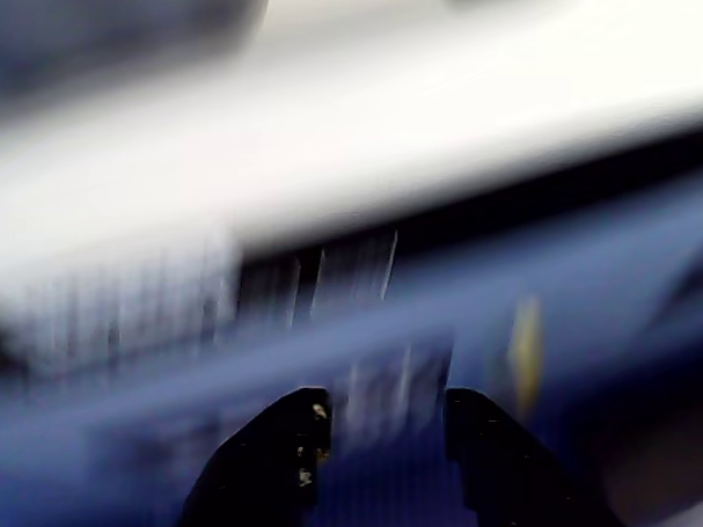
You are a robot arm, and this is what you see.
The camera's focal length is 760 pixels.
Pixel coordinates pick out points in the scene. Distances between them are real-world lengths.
Euclidean distance the point at (577, 161) to the point at (316, 283): 0.10 metres
distance camera to the point at (316, 283): 0.27 metres
camera range to the point at (577, 161): 0.27 metres
